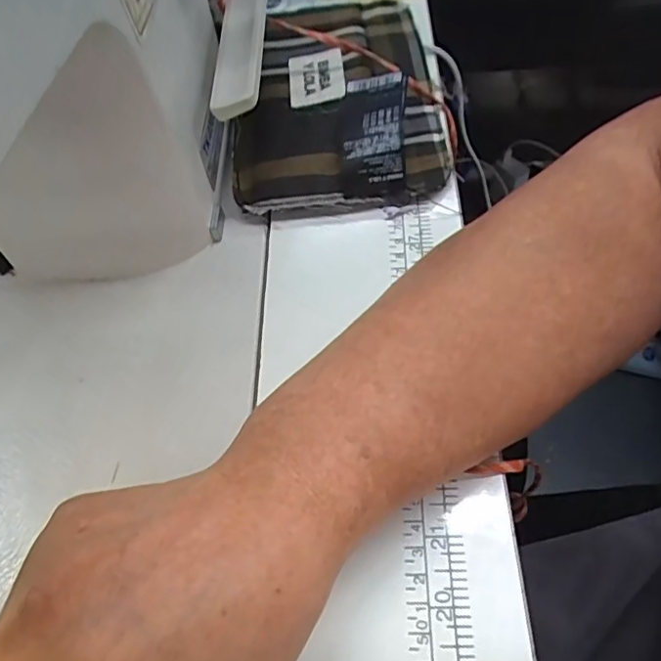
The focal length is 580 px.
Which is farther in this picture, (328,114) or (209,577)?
(328,114)

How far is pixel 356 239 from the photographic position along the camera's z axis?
1.038ft

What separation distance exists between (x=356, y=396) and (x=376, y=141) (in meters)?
0.173

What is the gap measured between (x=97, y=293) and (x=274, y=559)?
19.8cm

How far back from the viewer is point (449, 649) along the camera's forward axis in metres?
0.206

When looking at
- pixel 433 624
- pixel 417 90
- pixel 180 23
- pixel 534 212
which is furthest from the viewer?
pixel 417 90

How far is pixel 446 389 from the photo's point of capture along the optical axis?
0.672 feet

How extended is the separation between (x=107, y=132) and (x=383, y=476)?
177 millimetres

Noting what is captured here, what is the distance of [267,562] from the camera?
0.170m

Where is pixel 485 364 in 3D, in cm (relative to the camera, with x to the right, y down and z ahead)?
(5.7, 1.2, 21.1)

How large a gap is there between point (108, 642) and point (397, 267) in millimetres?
211

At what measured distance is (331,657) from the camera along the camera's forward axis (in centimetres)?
20.9

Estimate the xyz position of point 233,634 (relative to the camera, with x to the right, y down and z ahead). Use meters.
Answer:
(-0.027, 0.083, 0.159)

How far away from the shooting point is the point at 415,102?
364 millimetres

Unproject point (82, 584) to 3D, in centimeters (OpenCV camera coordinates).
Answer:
(-6.8, 7.0, 16.1)

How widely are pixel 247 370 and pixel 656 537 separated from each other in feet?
0.934

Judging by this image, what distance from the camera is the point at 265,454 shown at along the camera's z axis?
19.2 cm

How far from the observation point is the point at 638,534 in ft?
1.214

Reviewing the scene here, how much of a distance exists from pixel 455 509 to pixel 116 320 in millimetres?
190

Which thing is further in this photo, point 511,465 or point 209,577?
point 511,465

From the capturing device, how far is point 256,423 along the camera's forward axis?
0.675 ft

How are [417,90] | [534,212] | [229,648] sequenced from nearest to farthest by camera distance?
[229,648], [534,212], [417,90]
